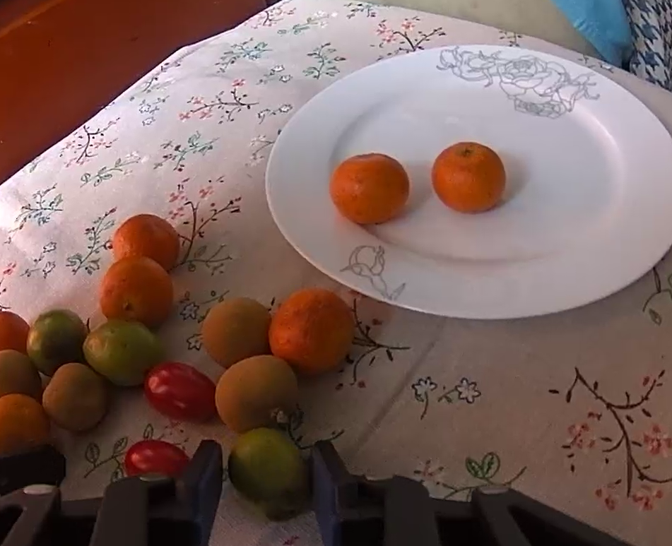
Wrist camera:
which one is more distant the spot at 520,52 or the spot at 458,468 the spot at 520,52
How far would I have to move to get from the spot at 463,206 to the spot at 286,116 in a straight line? approximately 0.145 m
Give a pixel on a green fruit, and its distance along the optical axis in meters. 269,472, 0.143 m
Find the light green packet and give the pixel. The camera can't see the light green packet from here.
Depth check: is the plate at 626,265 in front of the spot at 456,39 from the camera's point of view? yes
